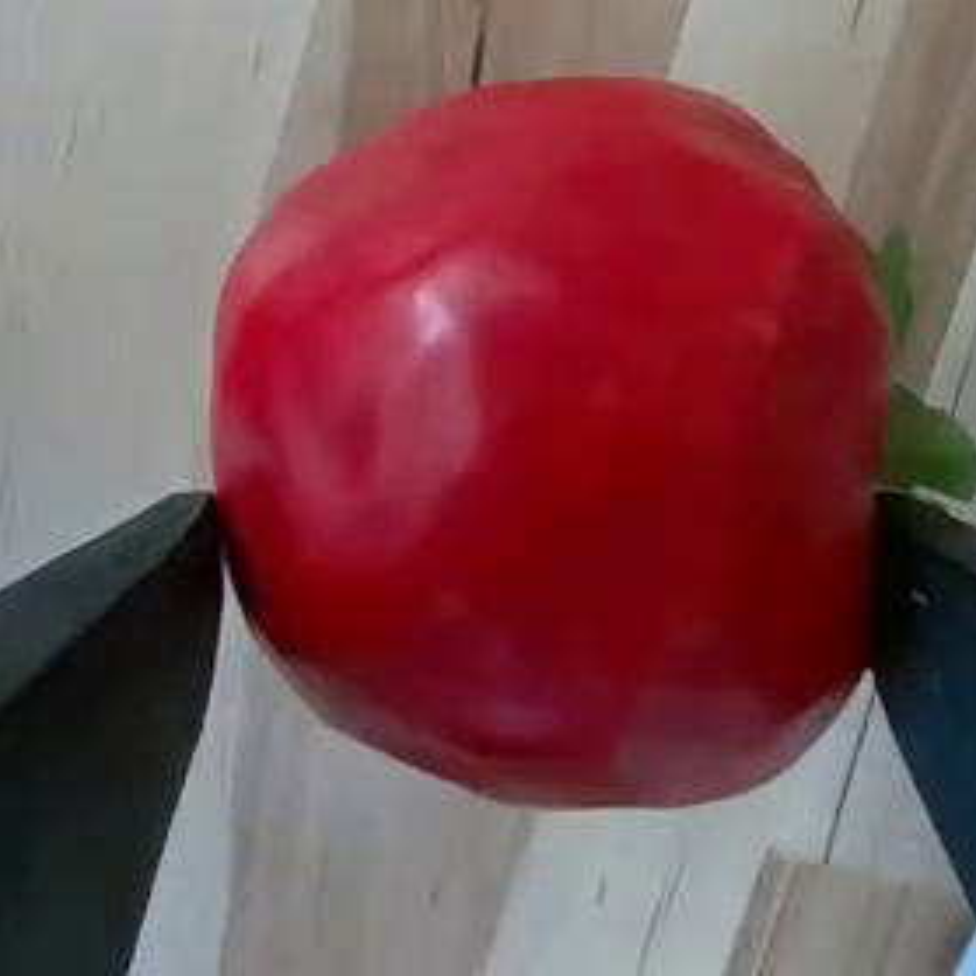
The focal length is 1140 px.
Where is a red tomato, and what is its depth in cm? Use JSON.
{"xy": [543, 418], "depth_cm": 8.2}
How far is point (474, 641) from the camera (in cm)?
8.5
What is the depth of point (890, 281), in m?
0.14
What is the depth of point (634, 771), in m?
0.09
